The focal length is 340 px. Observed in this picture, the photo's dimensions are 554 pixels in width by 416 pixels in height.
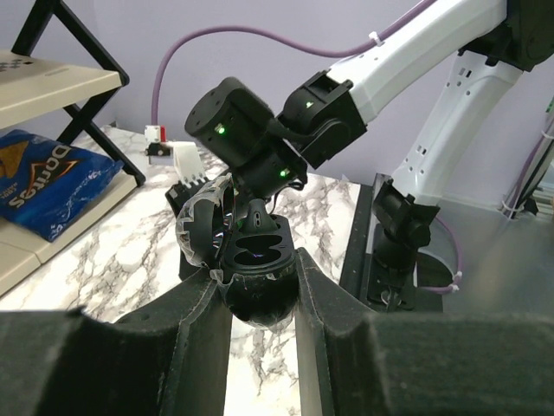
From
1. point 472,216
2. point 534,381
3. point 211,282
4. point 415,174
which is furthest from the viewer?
point 472,216

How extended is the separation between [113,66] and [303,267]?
601 mm

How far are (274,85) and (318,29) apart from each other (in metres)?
0.151

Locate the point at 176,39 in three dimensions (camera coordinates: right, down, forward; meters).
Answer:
(-0.242, -0.405, 0.789)

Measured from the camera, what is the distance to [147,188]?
70.3 centimetres

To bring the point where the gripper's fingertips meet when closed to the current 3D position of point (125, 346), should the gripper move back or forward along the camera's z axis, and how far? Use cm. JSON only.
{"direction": "back", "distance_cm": 11.7}

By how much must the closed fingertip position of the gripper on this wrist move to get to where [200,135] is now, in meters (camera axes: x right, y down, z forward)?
(-0.068, -0.090, 0.169)

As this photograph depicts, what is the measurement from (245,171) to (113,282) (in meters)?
0.291

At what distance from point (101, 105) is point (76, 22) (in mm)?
134

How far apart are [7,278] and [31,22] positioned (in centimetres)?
42.1

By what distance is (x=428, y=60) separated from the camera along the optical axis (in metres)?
0.346

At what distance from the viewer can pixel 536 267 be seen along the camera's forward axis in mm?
612

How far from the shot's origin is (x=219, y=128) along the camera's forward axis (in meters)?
0.316

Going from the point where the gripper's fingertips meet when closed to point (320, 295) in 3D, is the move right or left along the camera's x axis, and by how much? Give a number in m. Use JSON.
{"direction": "right", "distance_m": 0.018}

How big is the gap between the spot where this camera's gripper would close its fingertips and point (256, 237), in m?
0.020

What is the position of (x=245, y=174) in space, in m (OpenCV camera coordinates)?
(-0.036, -0.040, 0.360)

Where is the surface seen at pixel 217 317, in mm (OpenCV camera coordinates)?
(-14, 23, 75)

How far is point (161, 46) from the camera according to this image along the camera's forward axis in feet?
2.655

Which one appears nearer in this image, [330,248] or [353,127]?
[353,127]

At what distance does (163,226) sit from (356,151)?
0.479 m

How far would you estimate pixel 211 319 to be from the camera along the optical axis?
7.3 cm

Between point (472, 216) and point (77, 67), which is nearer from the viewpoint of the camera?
point (77, 67)

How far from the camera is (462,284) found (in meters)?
0.559

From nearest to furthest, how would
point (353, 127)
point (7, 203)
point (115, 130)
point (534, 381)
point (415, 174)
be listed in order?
point (534, 381) < point (353, 127) < point (415, 174) < point (7, 203) < point (115, 130)

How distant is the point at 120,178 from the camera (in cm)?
65.8

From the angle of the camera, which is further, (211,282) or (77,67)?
(77,67)

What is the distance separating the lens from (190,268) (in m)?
0.417
